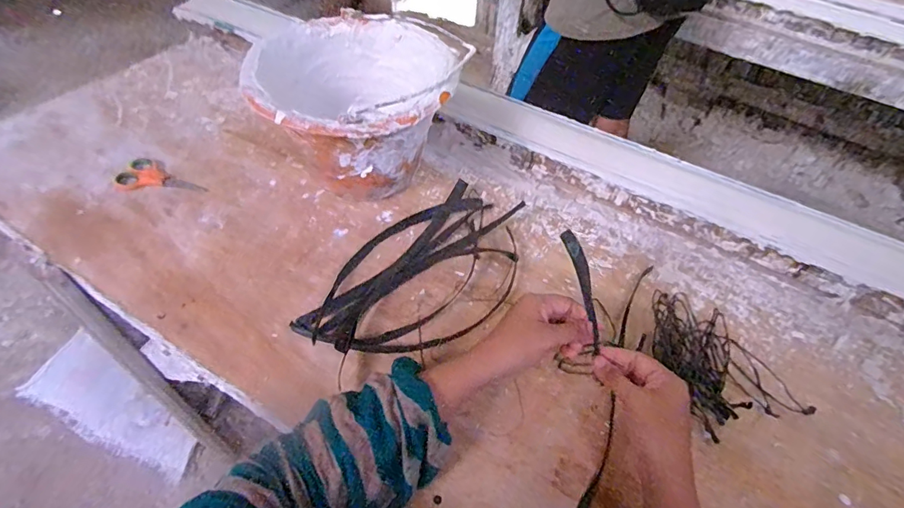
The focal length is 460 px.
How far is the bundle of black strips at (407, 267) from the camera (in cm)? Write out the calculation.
Edges: (312, 341), (524, 201)
Actual size ≈ 31.0 cm
Size in the image = √((524 − 312)² + (341 − 201)²) = 254 px
Distance = focal length × actual size ÷ size in the image = 460 × 31.0 ÷ 254 = 56.1 cm
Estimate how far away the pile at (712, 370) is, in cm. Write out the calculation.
Edges: (654, 294), (777, 417)
Actual size ≈ 19.5 cm
Size in the image = √((777 − 654)² + (417 − 294)²) = 174 px
Distance = focal length × actual size ÷ size in the image = 460 × 19.5 ÷ 174 = 51.6 cm
